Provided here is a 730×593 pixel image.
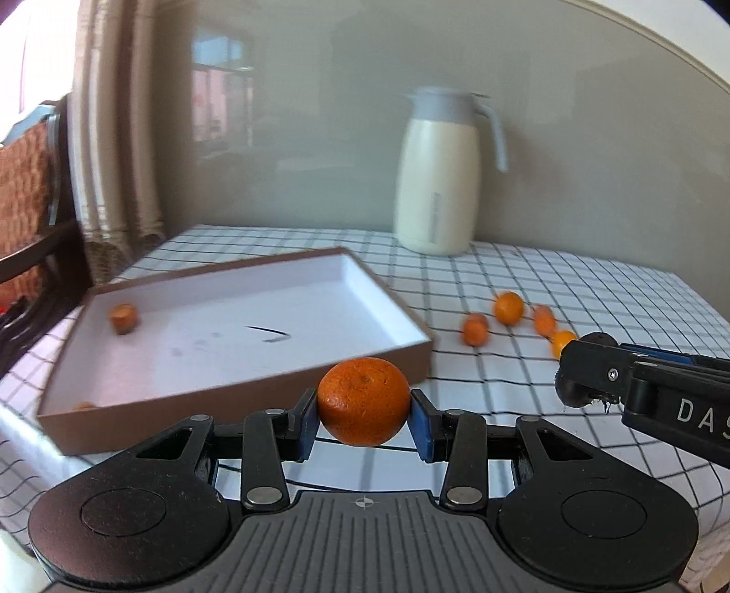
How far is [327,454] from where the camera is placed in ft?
0.72

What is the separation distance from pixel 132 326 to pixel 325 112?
47.5 centimetres

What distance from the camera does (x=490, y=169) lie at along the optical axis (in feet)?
1.81

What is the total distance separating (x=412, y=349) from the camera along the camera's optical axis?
0.26 meters

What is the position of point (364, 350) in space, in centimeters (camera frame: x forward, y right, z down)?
(31.6, 0.0, 3.3)

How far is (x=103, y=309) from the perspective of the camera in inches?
12.20

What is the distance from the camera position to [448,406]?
0.26 metres

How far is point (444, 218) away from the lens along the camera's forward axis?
0.49 meters

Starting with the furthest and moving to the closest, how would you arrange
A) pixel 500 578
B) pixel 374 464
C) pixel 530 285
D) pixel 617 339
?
pixel 530 285, pixel 617 339, pixel 374 464, pixel 500 578

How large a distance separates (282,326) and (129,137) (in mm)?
553

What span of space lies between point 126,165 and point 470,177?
65.1 cm

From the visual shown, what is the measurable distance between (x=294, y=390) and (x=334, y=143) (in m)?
0.49

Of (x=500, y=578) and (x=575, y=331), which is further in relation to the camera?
(x=575, y=331)

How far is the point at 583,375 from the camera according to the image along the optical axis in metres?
0.12

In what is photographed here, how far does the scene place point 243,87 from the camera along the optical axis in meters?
0.52

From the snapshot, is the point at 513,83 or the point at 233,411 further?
the point at 513,83

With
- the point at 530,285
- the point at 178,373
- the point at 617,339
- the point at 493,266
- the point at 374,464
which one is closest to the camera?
the point at 374,464

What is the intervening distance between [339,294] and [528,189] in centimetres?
42.8

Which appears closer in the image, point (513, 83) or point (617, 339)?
point (617, 339)

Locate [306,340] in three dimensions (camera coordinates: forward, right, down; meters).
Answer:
(0.324, -0.056, 0.024)

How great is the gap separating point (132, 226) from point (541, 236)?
0.84m

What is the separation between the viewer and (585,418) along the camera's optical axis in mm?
240

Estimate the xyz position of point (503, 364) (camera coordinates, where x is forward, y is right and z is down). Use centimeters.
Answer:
(30.7, 13.3, 4.7)
